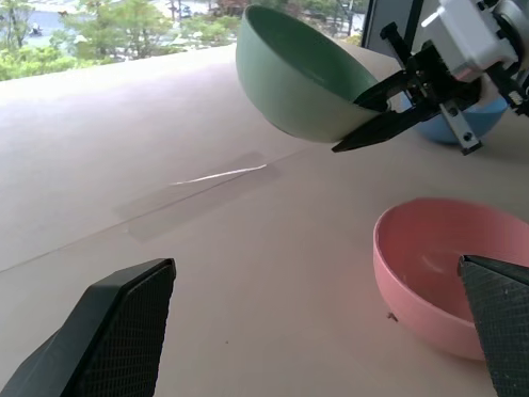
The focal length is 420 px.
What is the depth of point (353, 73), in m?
0.388
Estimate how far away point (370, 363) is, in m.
0.258
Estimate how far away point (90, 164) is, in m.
0.429
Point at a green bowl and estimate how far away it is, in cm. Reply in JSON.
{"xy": [299, 78], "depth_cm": 27.2}
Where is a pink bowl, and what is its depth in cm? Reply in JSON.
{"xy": [422, 235], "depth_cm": 33.2}
